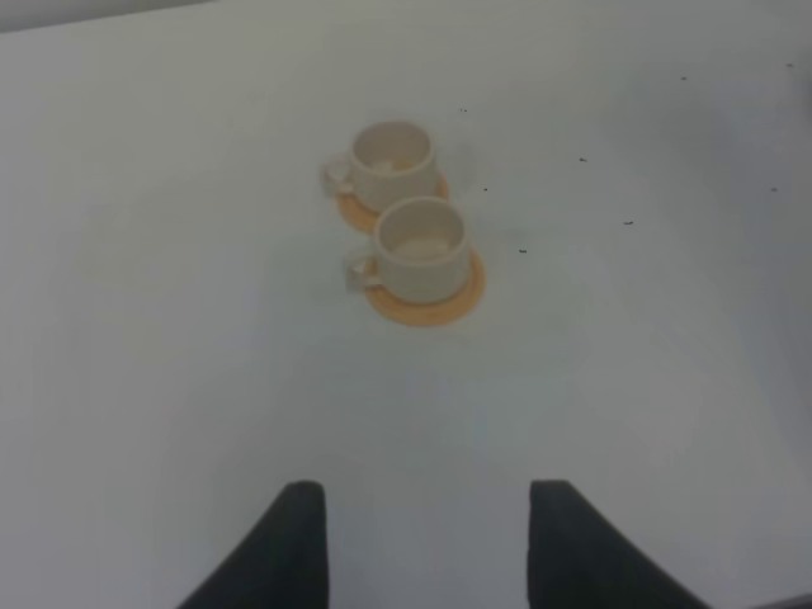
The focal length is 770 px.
How should I move, left or right, to get my gripper in line with the round orange coaster at 438,314?

Should be right.

What's the z-distance of the round orange coaster at 438,314 from the camera?

Maybe 365 mm.

